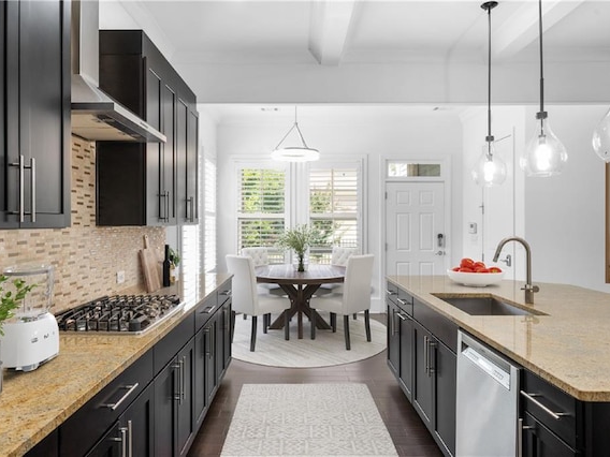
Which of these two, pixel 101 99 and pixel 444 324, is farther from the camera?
pixel 444 324

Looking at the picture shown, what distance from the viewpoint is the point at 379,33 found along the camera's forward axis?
11.4ft

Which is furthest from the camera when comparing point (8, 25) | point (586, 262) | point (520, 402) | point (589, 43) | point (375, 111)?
point (375, 111)

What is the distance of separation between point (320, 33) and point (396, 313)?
2.24 metres

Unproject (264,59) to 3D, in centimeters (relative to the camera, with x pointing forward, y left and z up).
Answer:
(388, 37, 156)

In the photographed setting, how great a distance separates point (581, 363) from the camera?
1.43 metres

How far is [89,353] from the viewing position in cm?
150

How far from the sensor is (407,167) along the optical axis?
6.41 meters

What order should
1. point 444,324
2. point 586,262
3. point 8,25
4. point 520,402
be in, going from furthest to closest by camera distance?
1. point 586,262
2. point 444,324
3. point 520,402
4. point 8,25

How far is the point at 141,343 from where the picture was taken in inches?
63.4

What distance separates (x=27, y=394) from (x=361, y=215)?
5484 millimetres

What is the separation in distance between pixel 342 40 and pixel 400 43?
0.69m

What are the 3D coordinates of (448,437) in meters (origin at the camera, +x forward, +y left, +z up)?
(2.17, -0.73, -1.07)

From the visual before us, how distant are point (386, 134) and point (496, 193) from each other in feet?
6.18

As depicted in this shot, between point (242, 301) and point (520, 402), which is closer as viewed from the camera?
point (520, 402)

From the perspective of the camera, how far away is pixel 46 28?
1.36 meters

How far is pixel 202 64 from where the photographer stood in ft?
12.8

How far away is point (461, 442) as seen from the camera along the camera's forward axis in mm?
1974

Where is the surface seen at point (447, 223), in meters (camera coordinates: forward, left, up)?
(6.39, -2.14, 0.07)

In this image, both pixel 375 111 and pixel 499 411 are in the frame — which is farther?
pixel 375 111

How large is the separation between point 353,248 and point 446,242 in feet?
4.85

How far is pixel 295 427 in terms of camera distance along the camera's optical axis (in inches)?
110

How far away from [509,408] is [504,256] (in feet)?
12.2
